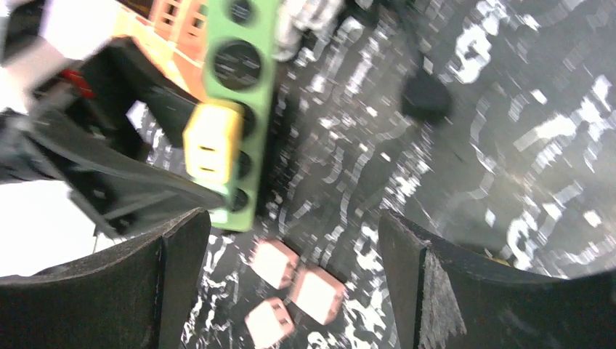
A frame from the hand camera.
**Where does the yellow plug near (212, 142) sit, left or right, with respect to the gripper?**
For the yellow plug near (212, 142), it's left.

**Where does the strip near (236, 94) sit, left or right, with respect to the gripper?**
Left, no doubt.

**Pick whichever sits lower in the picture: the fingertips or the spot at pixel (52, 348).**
The spot at pixel (52, 348) is lower in the picture.

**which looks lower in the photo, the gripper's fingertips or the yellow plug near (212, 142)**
The gripper's fingertips are lower in the photo.

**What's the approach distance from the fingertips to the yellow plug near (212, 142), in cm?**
Around 6.2 cm forward.

